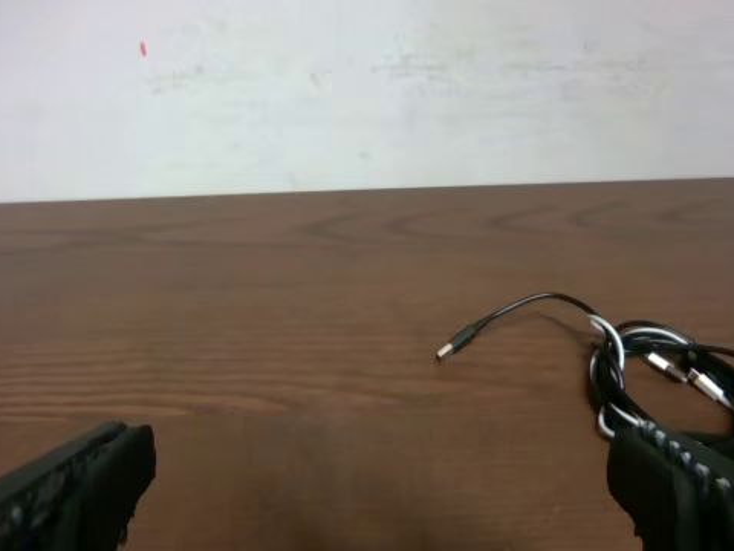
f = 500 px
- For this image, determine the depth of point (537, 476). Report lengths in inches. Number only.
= 10.9
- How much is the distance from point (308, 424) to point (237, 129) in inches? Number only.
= 15.1
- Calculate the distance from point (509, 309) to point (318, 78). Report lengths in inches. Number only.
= 13.0
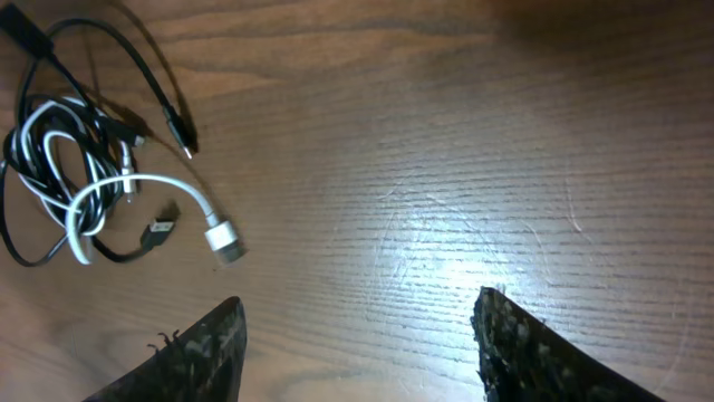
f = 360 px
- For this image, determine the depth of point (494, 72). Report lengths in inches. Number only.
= 5.7
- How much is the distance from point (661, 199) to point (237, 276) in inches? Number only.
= 9.1
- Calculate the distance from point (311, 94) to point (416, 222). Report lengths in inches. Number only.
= 3.3
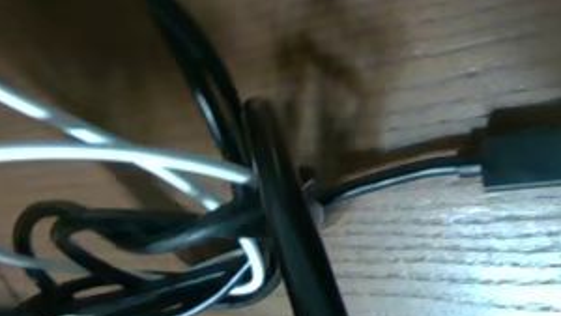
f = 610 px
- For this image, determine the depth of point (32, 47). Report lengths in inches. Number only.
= 8.4
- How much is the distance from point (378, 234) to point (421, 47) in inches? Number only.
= 2.1
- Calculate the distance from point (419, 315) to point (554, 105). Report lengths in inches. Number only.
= 2.8
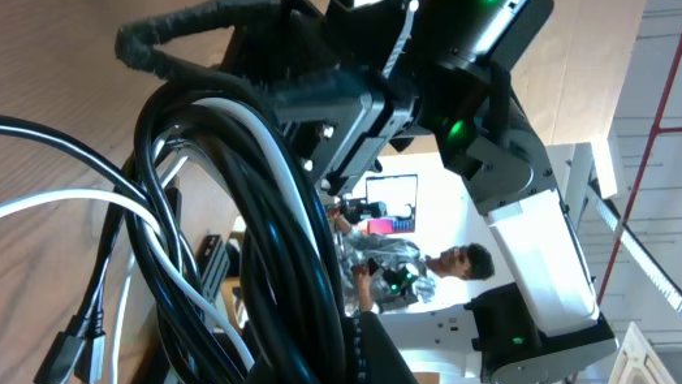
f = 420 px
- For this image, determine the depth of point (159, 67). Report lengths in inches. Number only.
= 7.5
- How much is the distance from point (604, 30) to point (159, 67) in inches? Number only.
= 34.3
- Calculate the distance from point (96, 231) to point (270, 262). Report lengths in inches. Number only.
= 15.3
